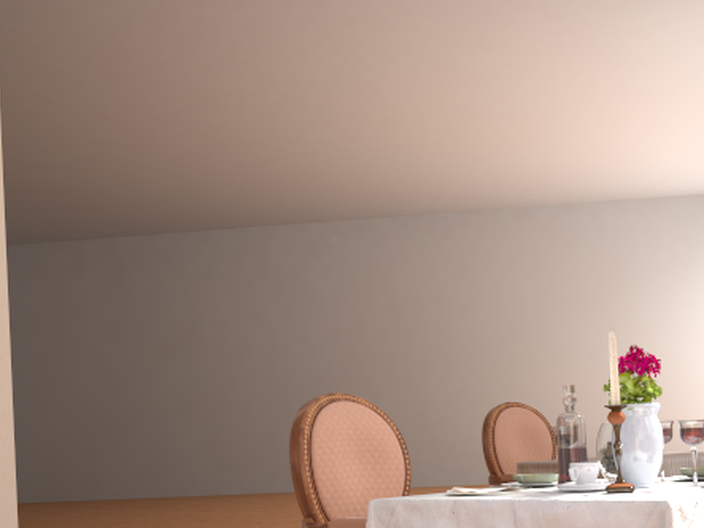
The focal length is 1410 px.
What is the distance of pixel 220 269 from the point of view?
21.5 m

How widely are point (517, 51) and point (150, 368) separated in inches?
434

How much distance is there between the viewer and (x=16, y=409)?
22.1 meters

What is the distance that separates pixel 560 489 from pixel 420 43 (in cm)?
925

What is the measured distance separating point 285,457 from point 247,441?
2.09 feet

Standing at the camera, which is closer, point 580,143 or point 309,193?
point 580,143

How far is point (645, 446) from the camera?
9.46 ft

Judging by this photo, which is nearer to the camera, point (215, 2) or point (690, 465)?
point (690, 465)

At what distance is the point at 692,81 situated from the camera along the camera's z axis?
1343 centimetres

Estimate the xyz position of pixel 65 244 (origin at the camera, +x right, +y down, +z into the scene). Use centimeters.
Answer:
(-439, -28, 2218)

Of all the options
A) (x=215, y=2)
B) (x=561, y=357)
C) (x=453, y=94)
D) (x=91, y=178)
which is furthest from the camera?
(x=561, y=357)

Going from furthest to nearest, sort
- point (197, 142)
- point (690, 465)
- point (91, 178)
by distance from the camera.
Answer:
point (91, 178) > point (197, 142) > point (690, 465)

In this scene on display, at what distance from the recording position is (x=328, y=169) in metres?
17.1

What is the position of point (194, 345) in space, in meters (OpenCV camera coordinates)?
(-2.38, 1.25, 21.52)

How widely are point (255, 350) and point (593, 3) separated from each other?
11.4 m

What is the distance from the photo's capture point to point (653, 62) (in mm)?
12680

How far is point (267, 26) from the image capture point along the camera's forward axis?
11202mm

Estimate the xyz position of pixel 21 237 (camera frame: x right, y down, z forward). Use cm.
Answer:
(-494, -37, 2164)

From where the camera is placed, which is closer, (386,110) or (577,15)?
(577,15)

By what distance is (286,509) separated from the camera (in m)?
15.9

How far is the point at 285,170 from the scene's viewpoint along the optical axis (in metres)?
17.1

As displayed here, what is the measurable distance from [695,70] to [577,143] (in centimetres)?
322

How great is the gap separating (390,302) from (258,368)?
2.24m
